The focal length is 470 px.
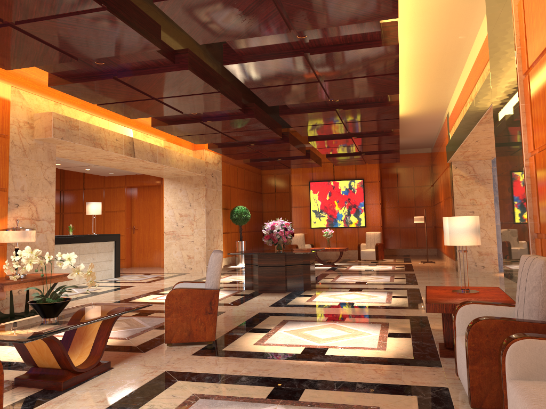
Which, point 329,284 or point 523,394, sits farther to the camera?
point 329,284

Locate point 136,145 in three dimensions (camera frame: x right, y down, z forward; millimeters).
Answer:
(-2895, -847, 10000)

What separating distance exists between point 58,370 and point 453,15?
6.56 meters

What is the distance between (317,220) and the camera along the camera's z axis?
56.6 ft

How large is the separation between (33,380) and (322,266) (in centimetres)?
1099

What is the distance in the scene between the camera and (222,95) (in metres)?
7.37

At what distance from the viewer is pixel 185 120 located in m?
9.29

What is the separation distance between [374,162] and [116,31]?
1198 cm

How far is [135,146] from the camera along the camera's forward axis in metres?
9.98

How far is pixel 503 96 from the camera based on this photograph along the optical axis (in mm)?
5478

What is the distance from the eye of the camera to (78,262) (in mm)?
10978

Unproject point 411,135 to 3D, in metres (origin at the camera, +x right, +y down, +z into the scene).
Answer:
(4.66, -1.69, 15.90)

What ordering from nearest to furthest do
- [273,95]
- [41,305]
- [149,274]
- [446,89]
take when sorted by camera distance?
1. [41,305]
2. [273,95]
3. [446,89]
4. [149,274]

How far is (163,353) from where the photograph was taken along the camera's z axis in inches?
183

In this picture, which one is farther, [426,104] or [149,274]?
[149,274]

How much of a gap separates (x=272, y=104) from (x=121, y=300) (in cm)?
433

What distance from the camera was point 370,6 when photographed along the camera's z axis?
14.7ft

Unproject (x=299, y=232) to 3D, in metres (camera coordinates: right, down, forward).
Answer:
(0.97, 1.75, 17.43)

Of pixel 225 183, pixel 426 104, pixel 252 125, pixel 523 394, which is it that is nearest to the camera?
pixel 523 394

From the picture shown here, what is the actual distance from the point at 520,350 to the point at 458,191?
32.0ft

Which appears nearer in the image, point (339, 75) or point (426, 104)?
point (339, 75)

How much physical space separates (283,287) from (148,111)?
398 cm

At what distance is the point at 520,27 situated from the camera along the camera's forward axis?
480 centimetres
